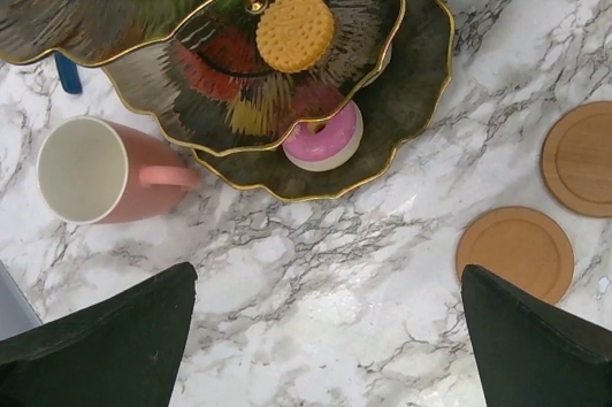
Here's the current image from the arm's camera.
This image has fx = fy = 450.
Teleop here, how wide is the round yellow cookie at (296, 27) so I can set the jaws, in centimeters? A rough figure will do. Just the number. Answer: 5
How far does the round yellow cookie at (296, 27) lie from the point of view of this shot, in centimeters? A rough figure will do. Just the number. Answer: 26
